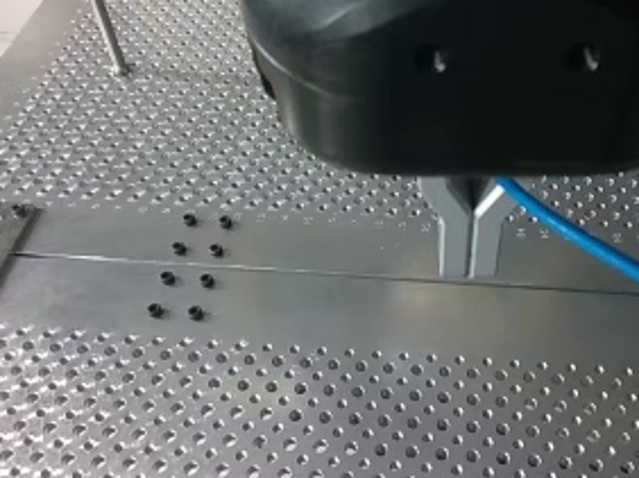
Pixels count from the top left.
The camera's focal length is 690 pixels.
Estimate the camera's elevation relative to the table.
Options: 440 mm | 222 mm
440 mm
